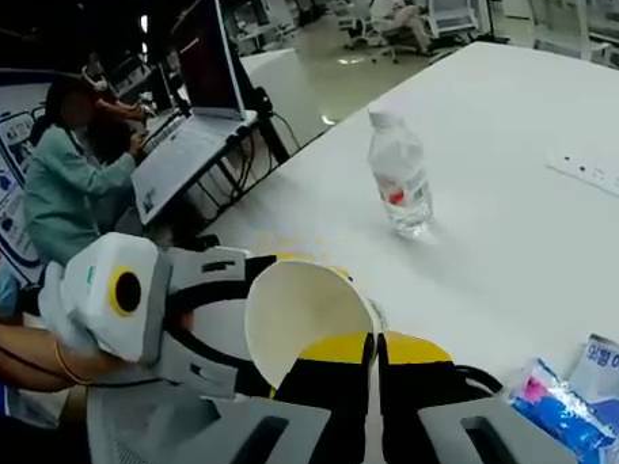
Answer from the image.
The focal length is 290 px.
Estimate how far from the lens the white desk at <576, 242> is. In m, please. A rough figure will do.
0.23 meters.
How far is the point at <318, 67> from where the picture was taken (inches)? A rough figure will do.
145 inches.
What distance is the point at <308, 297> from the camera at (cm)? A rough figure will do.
15 centimeters.
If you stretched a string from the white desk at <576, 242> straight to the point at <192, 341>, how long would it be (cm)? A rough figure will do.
40 centimeters.
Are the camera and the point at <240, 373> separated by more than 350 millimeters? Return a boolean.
False
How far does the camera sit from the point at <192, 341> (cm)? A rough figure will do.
17 centimeters.
